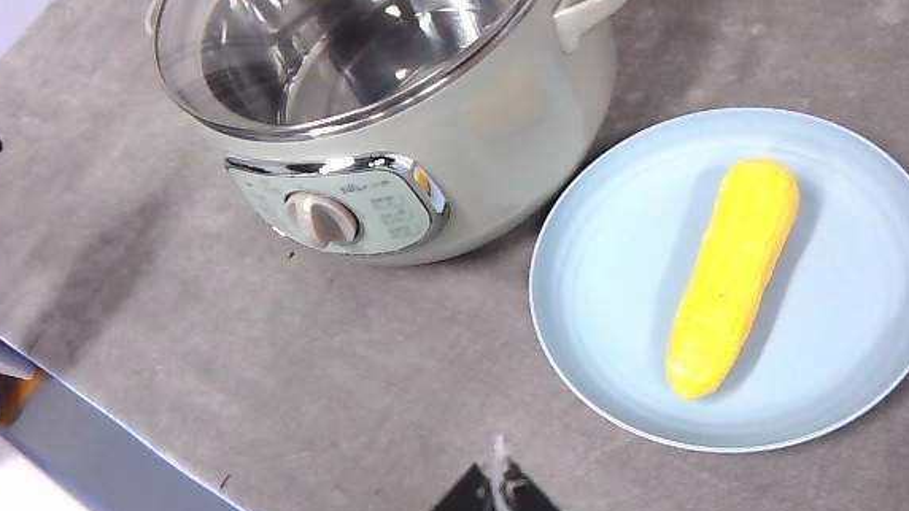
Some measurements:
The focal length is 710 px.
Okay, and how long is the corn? Around 12.9 cm, longest side.
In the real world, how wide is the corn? 3.5 cm wide.
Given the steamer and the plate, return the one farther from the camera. The plate is further.
